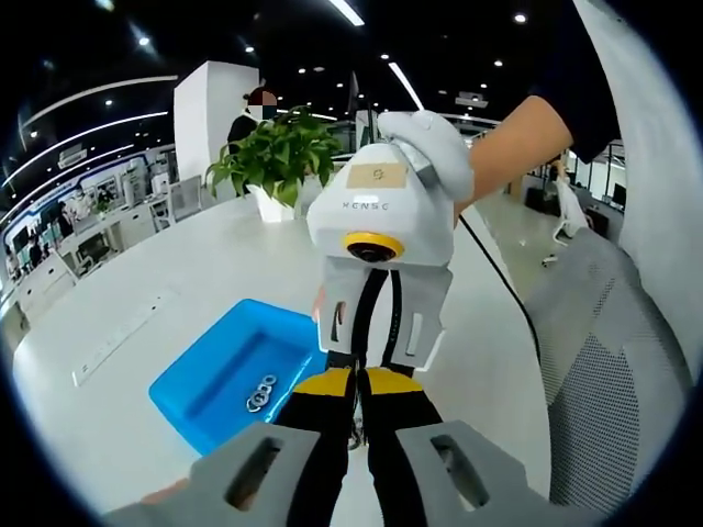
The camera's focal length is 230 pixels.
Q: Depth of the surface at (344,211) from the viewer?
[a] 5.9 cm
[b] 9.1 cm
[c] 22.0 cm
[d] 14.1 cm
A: b
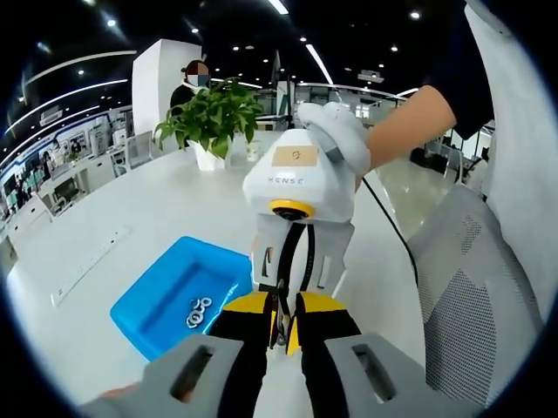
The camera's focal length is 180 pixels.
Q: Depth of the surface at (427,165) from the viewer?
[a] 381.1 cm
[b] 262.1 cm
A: a
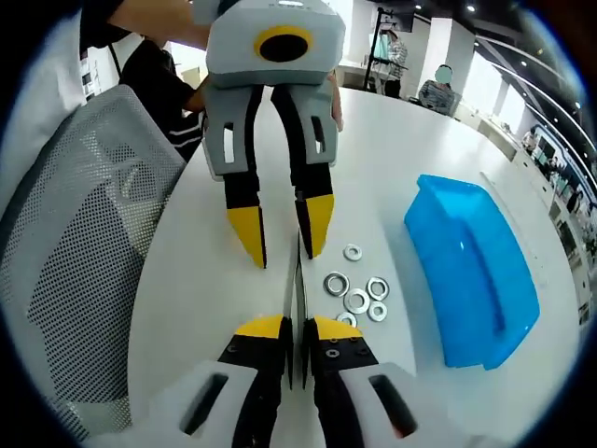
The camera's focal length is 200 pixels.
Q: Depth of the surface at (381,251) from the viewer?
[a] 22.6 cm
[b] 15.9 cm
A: b
